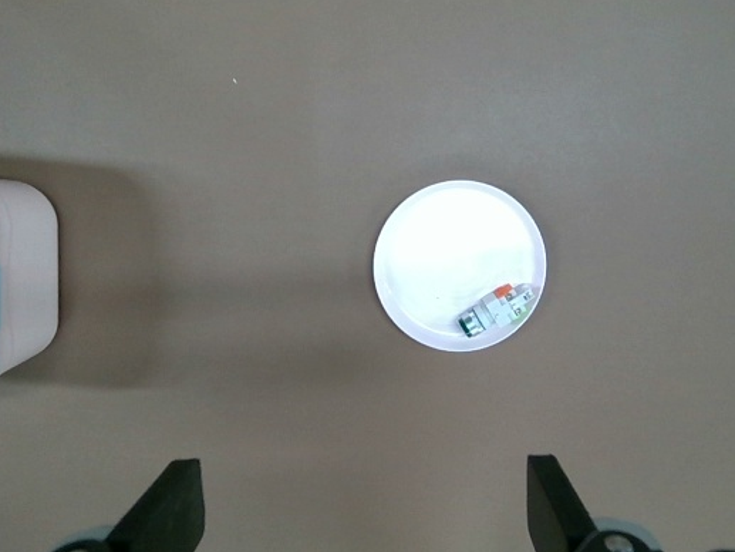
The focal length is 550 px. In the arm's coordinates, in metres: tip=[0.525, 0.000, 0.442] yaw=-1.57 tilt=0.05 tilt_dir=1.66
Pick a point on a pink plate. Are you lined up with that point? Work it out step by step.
Pink plate: pixel (459, 265)
Going straight down, the gripper lands at: (409, 272)
Offset right in the picture ≈ 0.055 m
Offset up in the picture ≈ 0.007 m
Picture right, in the arm's axes = (cos(yaw), sin(yaw)) = (cos(-1.57), sin(-1.57)) = (0.001, -1.000)
Picture up, in the arm's axes = (-sin(yaw), cos(yaw)) = (1.000, 0.001)
Move = offset right × picture right + offset up × picture up = 0.055 × (0.001, -1.000) + 0.007 × (1.000, 0.001) = (0.007, -0.055) m
Target = tip + move = (0.525, 0.000) + (0.007, -0.055) = (0.532, -0.055) m
Distance to move = √(0.007² + (-0.055)²) = 0.055 m
Lined up (within 0.02 m)? 0.055 ≥ 0.02, so no
